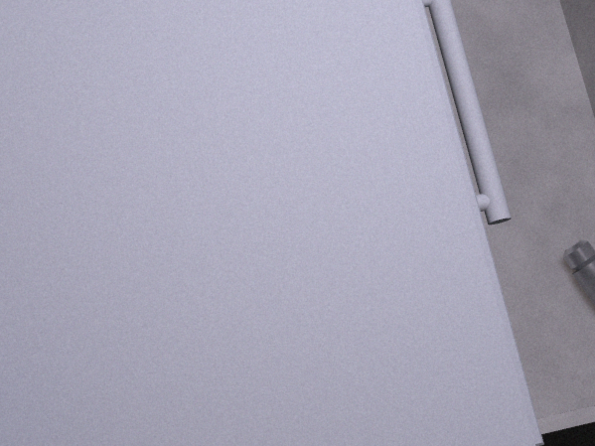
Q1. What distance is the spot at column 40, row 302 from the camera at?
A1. around 45.1 cm

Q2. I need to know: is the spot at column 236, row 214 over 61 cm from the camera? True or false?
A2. false

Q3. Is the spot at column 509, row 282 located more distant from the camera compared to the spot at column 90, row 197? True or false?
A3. true

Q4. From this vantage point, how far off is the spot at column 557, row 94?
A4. around 80.3 cm

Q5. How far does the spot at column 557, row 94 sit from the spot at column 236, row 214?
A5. around 38.7 cm

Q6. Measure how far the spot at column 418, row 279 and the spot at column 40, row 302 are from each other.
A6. around 14.3 cm

